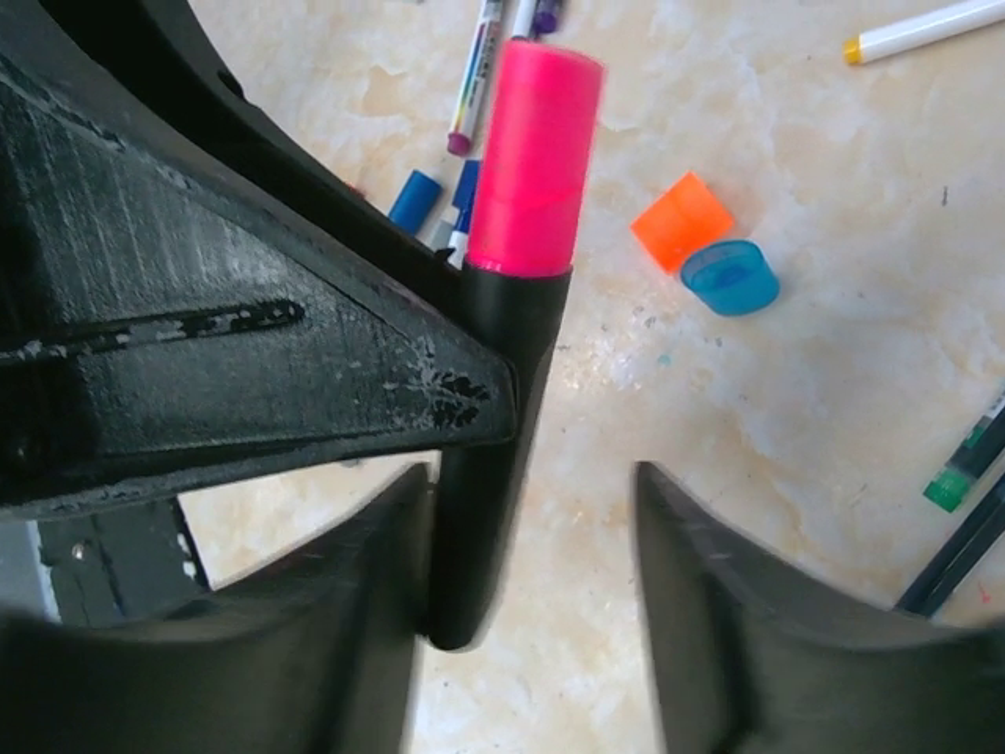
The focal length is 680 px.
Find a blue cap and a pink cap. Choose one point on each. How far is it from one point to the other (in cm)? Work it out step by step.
Blue cap: pixel (726, 274), depth ≈ 22.0 cm
Pink cap: pixel (550, 79), depth ≈ 9.5 cm
Offset in the image plane ≈ 5.7 cm
Depth offset = 22.0 - 9.5 = 12.5 cm
Straight-line distance = √(offset in the image plane² + depth offset²) = √(5.7² + 12.5²) = 13.7 cm
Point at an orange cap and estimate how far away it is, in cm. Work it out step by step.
Position in the image: (683, 223)
Opposite edges: (648, 252), (713, 198)
Apparent span = √((713 - 648)² + (252 - 198)²) = 85 px
True span ≈ 3.0 cm
Distance = focal length × true span / apparent span = 680 × 3.0 / 85 = 24.0 cm
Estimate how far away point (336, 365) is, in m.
0.101
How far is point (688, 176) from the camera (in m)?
0.248
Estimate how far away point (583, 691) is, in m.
0.245
